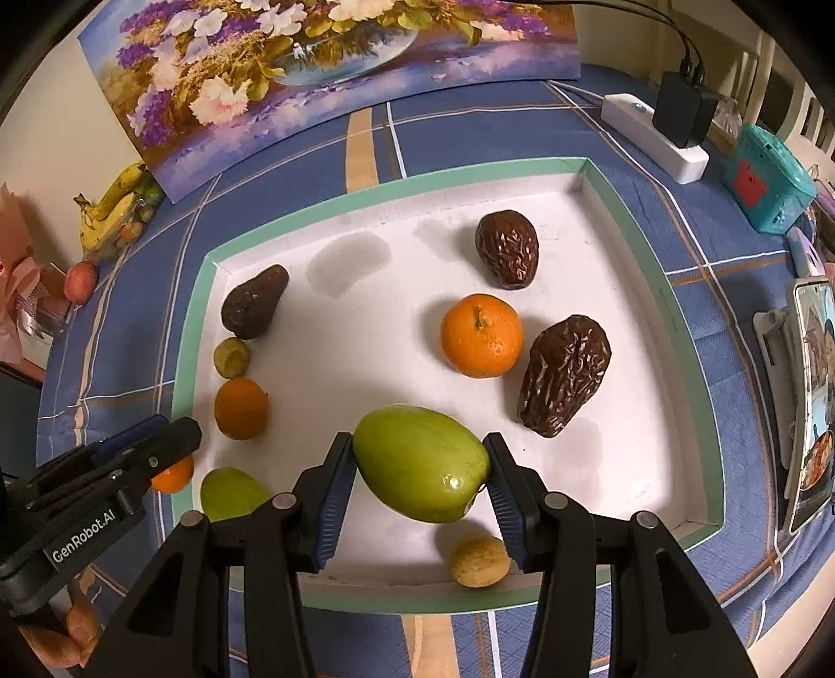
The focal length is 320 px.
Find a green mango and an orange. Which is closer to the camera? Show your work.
Green mango: pixel (418, 460), depth ≈ 9.5 cm
Orange: pixel (482, 335), depth ≈ 13.3 cm
Compare the depths: 9.5 < 13.3
Closer to the camera: green mango
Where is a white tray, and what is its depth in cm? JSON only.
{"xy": [378, 262], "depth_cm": 19.7}
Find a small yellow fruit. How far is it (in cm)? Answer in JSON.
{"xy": [479, 561], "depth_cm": 11.2}
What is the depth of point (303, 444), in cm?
16.6
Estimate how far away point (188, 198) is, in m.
0.321
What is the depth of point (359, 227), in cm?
20.9
